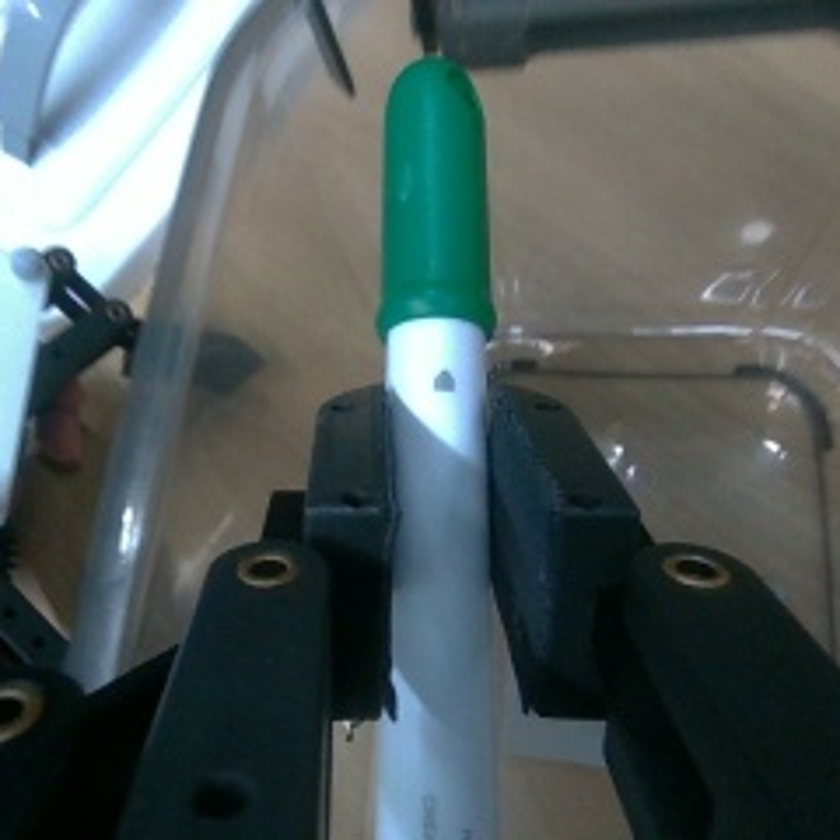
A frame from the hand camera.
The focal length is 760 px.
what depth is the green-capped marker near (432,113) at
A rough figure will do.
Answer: It's about 12cm away.
